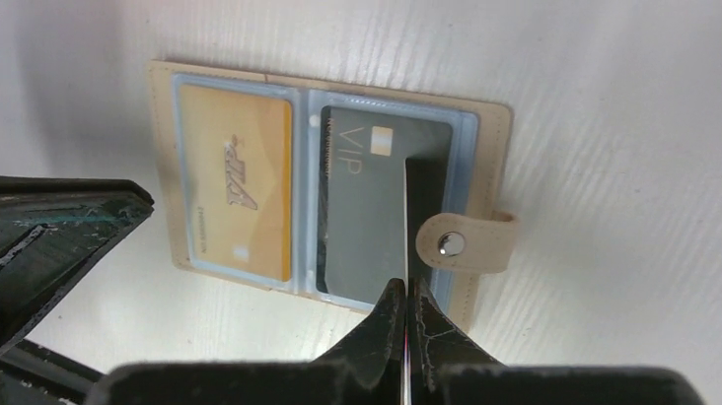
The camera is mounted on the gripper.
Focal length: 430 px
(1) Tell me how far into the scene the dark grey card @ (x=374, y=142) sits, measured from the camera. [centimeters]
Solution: The z-distance from the camera to the dark grey card @ (x=374, y=142) is 17.2 centimeters.
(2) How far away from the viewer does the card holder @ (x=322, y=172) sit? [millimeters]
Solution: The card holder @ (x=322, y=172) sits 182 millimeters from the camera.
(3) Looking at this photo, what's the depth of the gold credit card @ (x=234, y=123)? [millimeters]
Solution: The depth of the gold credit card @ (x=234, y=123) is 185 millimeters.
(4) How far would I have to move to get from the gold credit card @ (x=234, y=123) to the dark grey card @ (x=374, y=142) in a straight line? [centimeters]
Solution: The direct distance between the gold credit card @ (x=234, y=123) and the dark grey card @ (x=374, y=142) works out to 6.5 centimeters.
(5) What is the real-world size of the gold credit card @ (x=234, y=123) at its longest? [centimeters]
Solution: Measured along its longest side, the gold credit card @ (x=234, y=123) is about 8.6 centimeters.
